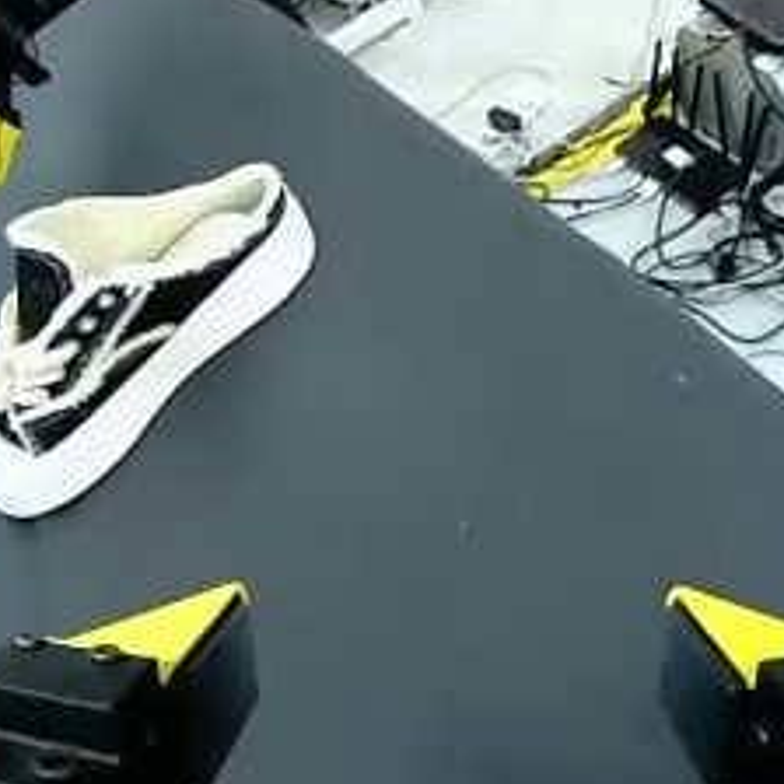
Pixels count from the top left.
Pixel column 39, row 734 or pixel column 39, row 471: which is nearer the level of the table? pixel column 39, row 471
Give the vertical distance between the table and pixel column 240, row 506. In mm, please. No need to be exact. about 0 mm
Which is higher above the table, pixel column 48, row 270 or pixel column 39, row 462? pixel column 48, row 270
